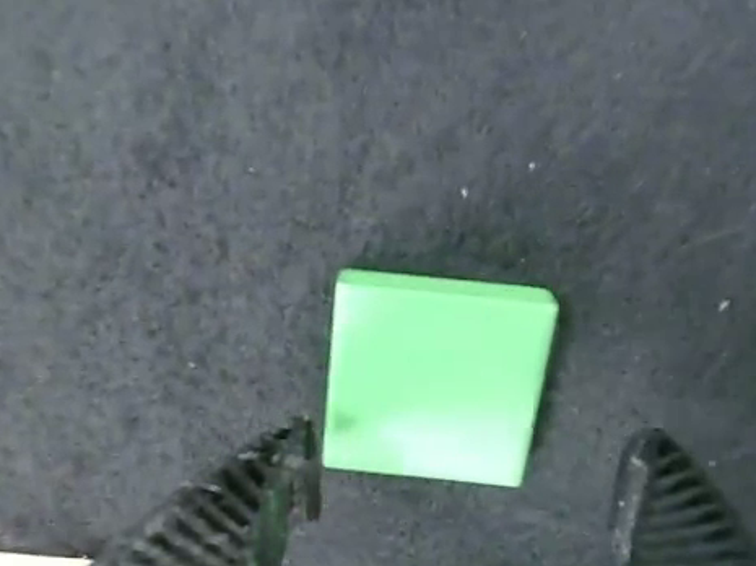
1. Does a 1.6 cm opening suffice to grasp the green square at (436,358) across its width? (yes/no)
No.
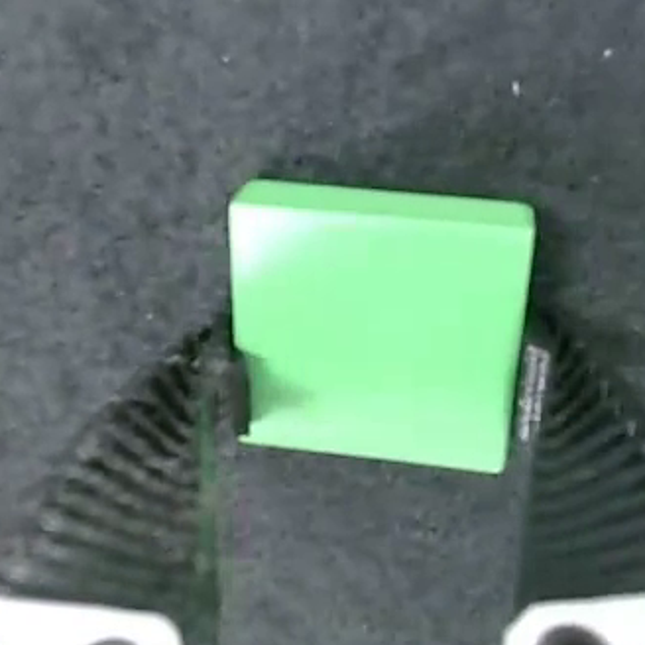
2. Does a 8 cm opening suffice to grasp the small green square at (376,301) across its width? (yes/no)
Yes.
